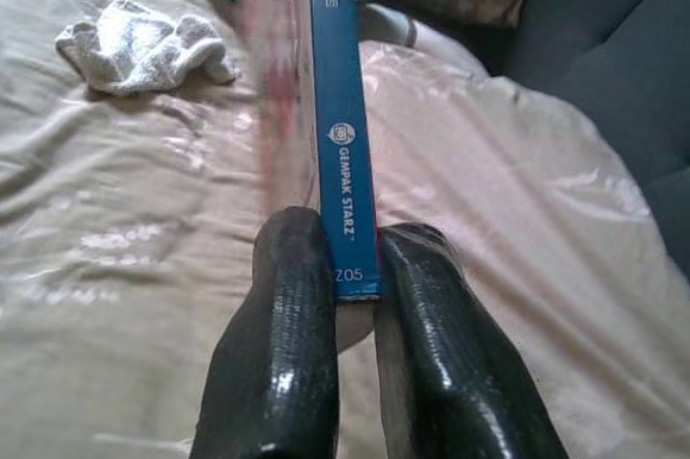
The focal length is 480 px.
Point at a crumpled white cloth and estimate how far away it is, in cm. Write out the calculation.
Location: (143, 48)
Opposite edges: (58, 52), (218, 32)
Apparent span = √((218 - 58)² + (52 - 32)²) = 161 px
True span ≈ 17.8 cm
Depth = focal length · true span / apparent span = 480 · 17.8 / 161 = 53.1 cm
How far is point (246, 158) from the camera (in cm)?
53.6
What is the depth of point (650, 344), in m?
0.394
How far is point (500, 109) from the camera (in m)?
0.566
